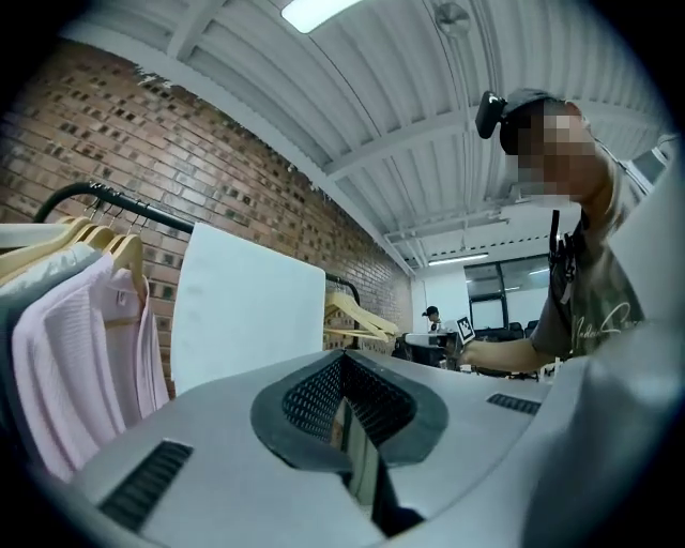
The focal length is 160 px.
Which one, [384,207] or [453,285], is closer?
[384,207]

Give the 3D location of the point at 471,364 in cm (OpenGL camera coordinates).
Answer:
(31.3, -22.0, -29.2)

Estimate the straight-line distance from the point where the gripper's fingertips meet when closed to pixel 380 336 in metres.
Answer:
0.42

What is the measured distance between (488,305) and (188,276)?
193.79 inches

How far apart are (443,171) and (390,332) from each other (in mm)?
1964

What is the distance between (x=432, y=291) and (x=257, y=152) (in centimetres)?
411.1

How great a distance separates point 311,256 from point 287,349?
32.15 inches

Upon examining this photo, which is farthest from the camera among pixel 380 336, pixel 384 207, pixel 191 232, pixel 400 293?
pixel 400 293

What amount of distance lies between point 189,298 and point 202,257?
0.08 meters

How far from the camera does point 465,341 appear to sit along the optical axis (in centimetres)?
30.8

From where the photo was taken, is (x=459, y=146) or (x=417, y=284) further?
(x=417, y=284)

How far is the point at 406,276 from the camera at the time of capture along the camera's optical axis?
3.73m

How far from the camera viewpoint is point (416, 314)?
12.080 ft

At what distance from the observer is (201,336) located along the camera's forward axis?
0.800 feet

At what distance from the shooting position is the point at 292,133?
1196 millimetres

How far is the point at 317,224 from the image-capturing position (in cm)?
124.6

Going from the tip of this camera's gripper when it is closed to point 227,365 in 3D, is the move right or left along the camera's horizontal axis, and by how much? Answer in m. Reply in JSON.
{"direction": "left", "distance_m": 0.244}

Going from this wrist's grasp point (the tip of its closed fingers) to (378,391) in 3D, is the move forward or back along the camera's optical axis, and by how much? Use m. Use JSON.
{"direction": "back", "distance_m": 0.038}

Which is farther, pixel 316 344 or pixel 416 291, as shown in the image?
pixel 416 291

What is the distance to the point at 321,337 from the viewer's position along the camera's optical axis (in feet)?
1.65

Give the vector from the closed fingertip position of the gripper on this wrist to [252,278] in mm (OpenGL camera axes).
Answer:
(-214, 38, -242)

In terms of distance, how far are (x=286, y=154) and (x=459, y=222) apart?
252.7cm

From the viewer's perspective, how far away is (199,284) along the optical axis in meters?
0.26

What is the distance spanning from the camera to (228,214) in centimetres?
68.2

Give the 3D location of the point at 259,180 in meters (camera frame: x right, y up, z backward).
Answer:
(-0.481, 0.553, -0.838)

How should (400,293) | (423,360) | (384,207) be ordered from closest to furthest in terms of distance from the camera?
1. (423,360)
2. (384,207)
3. (400,293)

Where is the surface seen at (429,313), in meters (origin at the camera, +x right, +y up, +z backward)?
(1.621, -0.738, -2.665)
